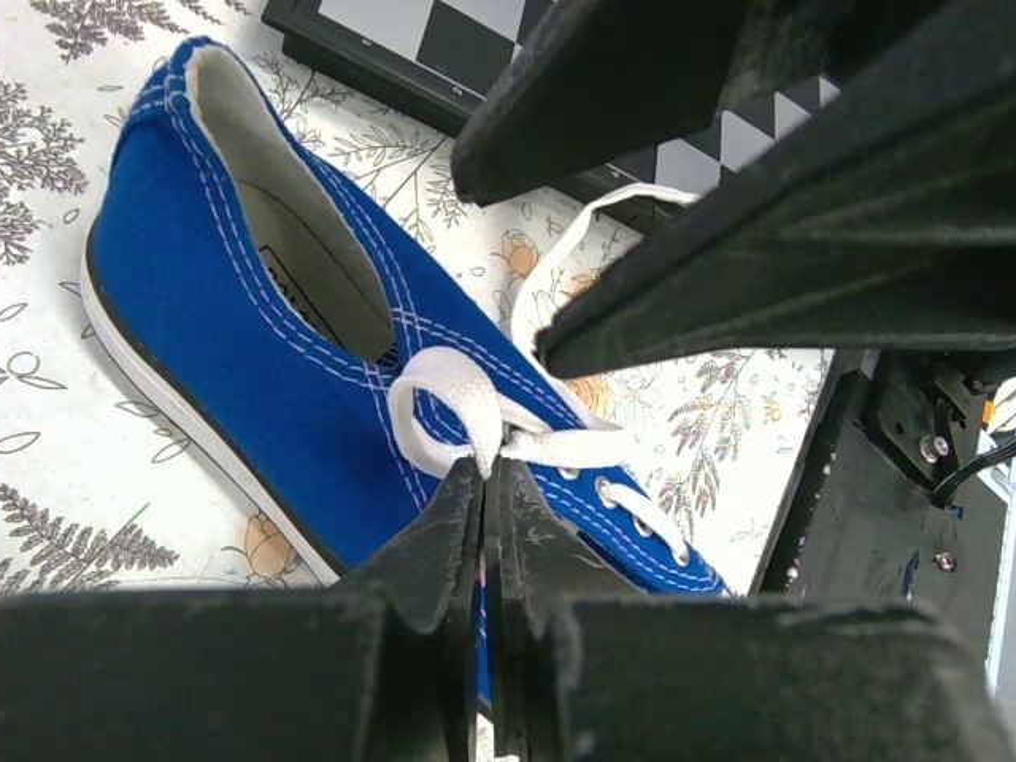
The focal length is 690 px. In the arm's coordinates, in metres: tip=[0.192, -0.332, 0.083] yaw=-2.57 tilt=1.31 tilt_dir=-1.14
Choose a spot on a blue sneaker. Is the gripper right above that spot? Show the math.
Blue sneaker: pixel (288, 324)
Spot straight below the gripper: (493, 473)
Offset right in the picture ≈ -0.046 m
Offset up in the picture ≈ 0.031 m
Picture right, in the arm's axes = (cos(yaw), sin(yaw)) = (cos(-2.57), sin(-2.57)) = (-0.841, -0.541)
Picture up, in the arm's axes = (-sin(yaw), cos(yaw)) = (0.541, -0.841)
Move = offset right × picture right + offset up × picture up = -0.046 × (-0.841, -0.541) + 0.031 × (0.541, -0.841) = (0.055, -0.001) m
Goal = tip + move = (0.192, -0.332) + (0.055, -0.001) = (0.247, -0.333) m
Distance to move = √(0.055² + (-0.001)²) = 0.055 m
Lined up (within 0.02 m)? 0.055 ≥ 0.02, so no
